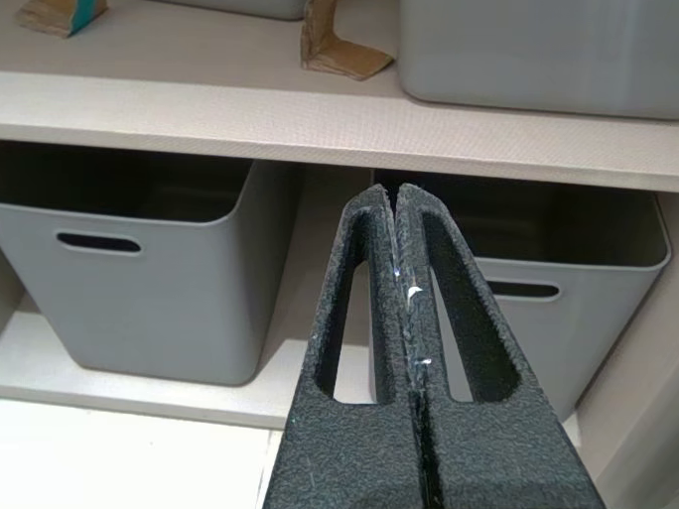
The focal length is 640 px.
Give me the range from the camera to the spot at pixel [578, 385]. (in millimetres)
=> ~682 millimetres
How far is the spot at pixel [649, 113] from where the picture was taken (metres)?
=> ~0.464 metres
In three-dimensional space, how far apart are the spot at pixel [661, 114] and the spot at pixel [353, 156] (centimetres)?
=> ~22.8 centimetres
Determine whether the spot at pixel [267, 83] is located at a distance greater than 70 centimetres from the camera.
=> no
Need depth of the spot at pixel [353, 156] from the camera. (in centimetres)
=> ~45.9 centimetres
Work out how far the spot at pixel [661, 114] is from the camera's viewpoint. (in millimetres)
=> ~464 millimetres
